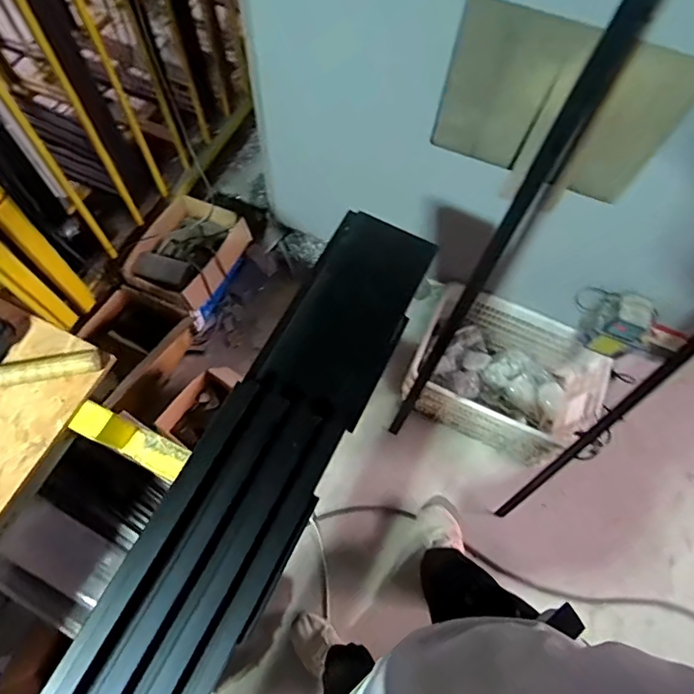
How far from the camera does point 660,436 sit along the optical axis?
1590 millimetres

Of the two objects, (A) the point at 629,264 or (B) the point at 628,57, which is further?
(A) the point at 629,264

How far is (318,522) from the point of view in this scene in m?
1.486

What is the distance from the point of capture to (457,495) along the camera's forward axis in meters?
1.582

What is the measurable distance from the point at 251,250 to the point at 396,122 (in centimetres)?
82.7

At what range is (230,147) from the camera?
1933 millimetres

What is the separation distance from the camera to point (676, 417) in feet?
5.148

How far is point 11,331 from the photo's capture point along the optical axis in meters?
0.709

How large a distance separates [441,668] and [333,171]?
3.490 feet

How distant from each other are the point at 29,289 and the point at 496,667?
54.66 inches

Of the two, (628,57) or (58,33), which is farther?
(58,33)

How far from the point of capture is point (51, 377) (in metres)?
0.680

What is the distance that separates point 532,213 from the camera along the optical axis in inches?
45.10

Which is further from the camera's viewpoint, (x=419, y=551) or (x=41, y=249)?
(x=419, y=551)

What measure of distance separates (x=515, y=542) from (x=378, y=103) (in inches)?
51.23

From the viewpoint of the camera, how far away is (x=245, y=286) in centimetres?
176.5

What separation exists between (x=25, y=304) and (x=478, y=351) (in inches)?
53.22

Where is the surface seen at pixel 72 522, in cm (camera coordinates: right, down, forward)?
(-54.3, 34.8, 99.3)

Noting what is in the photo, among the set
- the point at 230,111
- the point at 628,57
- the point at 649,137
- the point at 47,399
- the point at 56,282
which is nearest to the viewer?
the point at 47,399

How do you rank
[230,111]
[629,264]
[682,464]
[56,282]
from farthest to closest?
[230,111]
[682,464]
[56,282]
[629,264]

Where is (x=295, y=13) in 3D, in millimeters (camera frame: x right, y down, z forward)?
(-99, -638, 960)

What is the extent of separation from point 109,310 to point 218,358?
36.5 cm

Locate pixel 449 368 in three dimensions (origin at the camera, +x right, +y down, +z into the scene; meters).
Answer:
(0.326, 0.067, 1.593)
